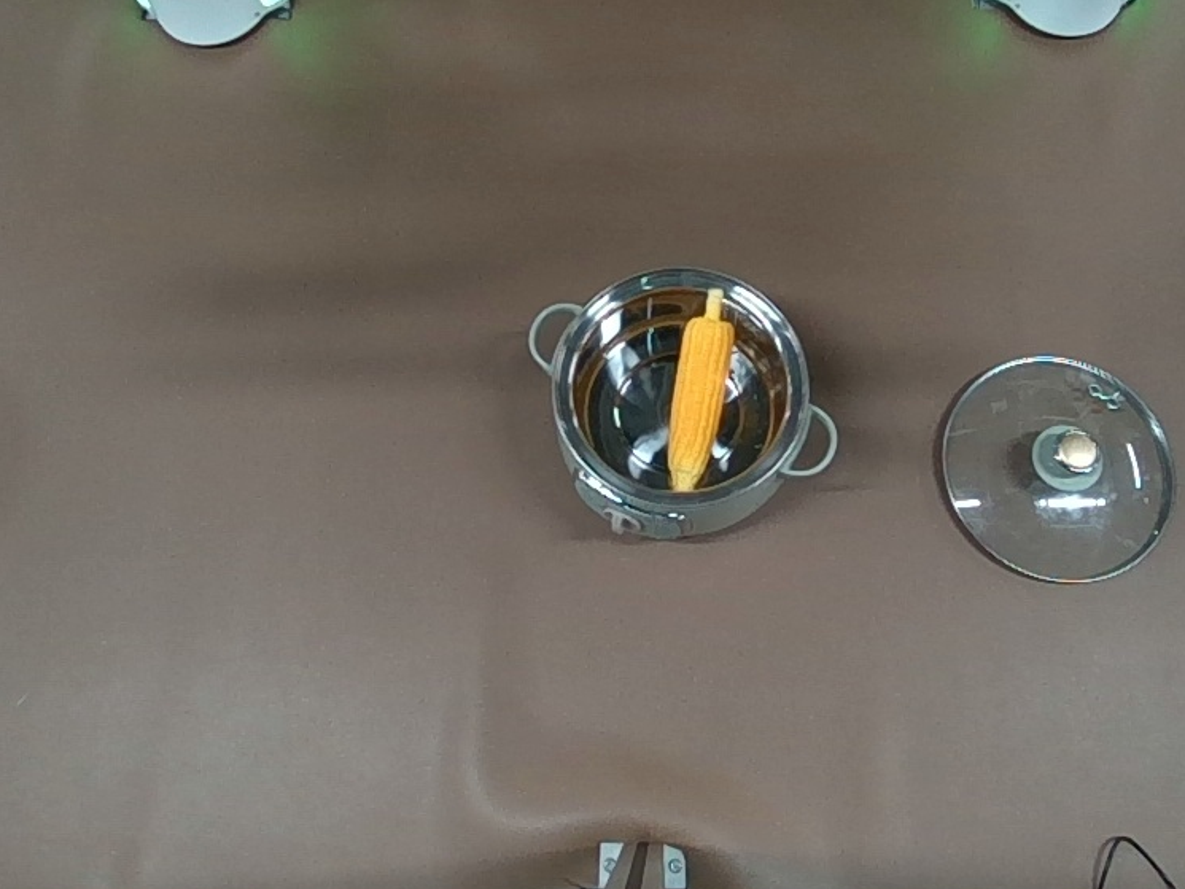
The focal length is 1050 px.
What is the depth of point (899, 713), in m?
0.996
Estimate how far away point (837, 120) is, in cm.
122.6
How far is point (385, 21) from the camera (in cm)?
128.5
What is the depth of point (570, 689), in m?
1.010
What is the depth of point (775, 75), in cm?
124.6
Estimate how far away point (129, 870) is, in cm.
96.0
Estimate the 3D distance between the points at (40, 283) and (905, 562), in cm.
98.4
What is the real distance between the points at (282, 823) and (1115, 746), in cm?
78.1
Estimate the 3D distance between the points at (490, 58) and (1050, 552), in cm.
83.9
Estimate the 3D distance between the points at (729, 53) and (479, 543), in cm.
64.5
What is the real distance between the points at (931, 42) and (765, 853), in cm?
91.9
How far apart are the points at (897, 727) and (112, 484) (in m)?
0.828
